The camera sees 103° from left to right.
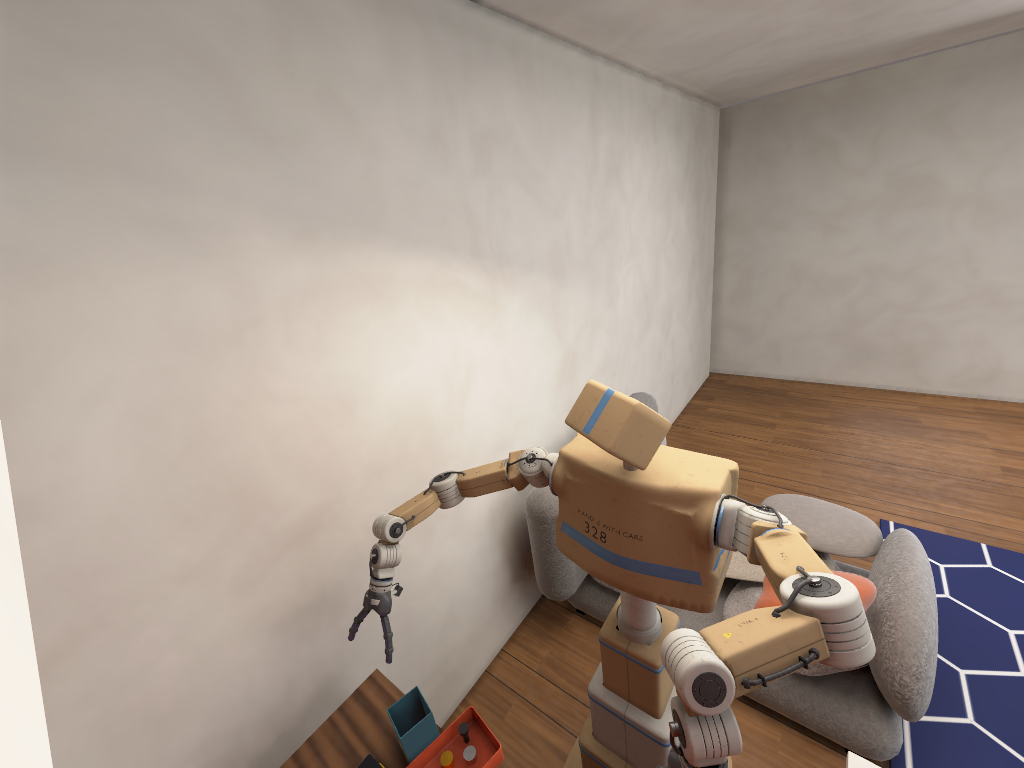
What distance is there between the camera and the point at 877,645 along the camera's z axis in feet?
4.883

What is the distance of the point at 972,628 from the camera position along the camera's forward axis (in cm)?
194.7

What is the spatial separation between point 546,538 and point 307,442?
113.2cm

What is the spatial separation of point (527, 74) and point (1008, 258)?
14.148 feet

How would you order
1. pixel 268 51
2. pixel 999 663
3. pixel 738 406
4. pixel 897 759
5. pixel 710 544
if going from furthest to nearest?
pixel 738 406, pixel 999 663, pixel 897 759, pixel 268 51, pixel 710 544

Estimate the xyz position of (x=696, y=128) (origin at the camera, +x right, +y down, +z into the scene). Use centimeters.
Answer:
(161.4, -223.6, 360.0)

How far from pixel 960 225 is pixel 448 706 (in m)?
5.192

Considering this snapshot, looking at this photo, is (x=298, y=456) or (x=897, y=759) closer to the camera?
(x=298, y=456)

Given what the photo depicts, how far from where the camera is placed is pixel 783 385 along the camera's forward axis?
179.82 inches

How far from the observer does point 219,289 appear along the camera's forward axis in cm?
100.8

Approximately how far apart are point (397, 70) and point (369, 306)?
0.751m

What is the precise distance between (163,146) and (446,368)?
0.998 metres

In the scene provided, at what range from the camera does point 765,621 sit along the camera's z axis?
54.9 cm

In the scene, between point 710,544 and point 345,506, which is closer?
point 710,544

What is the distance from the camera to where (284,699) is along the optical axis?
4.167 feet

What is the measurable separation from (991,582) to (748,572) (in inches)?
55.69

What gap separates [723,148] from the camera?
4253mm

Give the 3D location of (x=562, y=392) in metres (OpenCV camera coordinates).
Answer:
(0.289, 0.049, 2.359)

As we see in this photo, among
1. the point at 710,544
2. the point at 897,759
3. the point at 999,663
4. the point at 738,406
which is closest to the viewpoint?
the point at 710,544

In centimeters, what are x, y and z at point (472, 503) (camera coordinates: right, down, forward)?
(-17.8, 53.9, 185.6)

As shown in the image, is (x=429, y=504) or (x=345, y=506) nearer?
(x=429, y=504)

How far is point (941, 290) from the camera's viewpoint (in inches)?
144.58

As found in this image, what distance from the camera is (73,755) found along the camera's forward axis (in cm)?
90.3
